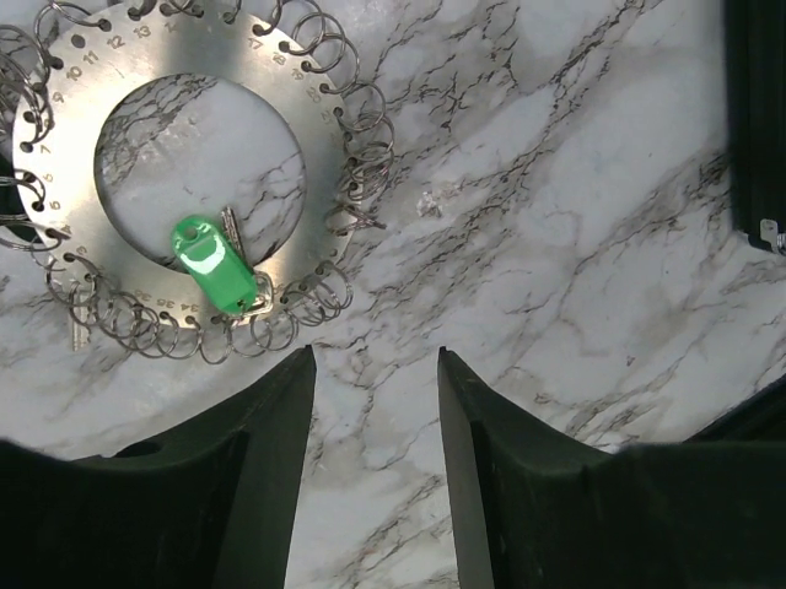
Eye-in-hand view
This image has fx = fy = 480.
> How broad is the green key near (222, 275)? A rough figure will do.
2 cm
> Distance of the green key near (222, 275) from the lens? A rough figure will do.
22 cm
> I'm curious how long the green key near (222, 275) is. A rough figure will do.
5 cm
